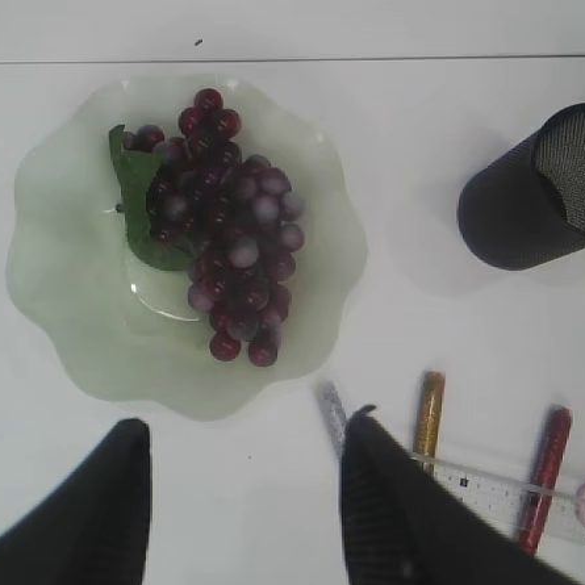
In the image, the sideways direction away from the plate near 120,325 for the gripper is right.
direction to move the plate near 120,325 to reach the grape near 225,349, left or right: right
